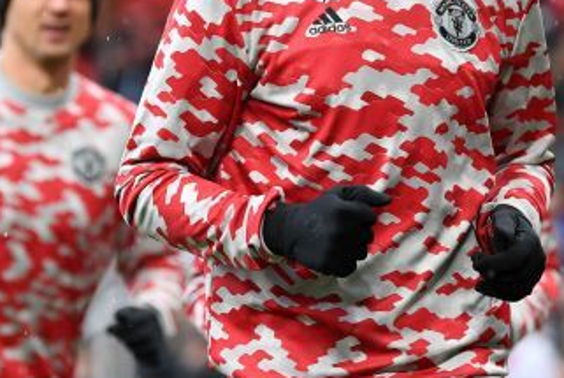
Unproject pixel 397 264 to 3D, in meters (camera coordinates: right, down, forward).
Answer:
(0.23, 0.15, 10.04)

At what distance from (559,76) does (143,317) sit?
22.2m

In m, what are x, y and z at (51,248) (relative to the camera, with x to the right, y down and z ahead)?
(-0.65, 0.17, 14.16)

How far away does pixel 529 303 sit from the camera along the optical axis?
12.2 meters

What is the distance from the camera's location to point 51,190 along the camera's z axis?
14.3m

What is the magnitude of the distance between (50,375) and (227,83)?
4.06 metres

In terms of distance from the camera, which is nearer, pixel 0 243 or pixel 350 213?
pixel 350 213

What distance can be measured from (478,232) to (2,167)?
14.7ft

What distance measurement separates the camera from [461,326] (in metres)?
10.1

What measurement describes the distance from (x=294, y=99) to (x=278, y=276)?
359 millimetres

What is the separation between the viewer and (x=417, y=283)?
1003 centimetres

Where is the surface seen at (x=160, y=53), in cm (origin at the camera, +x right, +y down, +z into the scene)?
(-25, -28, 1029)

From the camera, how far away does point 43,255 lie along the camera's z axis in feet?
46.4

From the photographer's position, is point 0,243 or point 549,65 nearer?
point 549,65

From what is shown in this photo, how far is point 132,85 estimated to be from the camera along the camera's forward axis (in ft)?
139

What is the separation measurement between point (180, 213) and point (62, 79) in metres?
4.78

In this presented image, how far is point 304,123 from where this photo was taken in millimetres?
10085

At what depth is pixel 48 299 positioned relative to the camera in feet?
46.4

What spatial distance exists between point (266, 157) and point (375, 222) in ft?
2.29

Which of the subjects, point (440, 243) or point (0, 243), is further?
point (0, 243)

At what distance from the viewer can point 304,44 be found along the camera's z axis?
1004 centimetres
